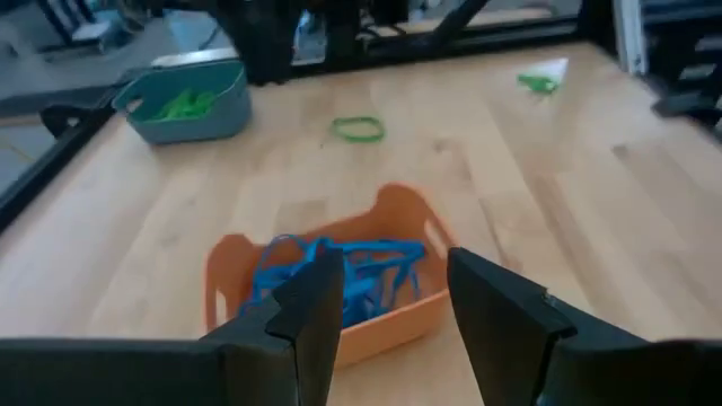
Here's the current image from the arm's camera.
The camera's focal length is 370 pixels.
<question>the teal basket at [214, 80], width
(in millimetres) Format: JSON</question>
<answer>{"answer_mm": 154}</answer>
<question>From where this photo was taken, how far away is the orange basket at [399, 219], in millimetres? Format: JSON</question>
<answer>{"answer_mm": 279}</answer>
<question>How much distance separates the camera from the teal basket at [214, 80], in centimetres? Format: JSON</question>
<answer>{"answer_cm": 49.4}</answer>
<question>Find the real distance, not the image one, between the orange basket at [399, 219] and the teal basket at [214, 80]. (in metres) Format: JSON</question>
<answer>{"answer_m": 0.363}</answer>
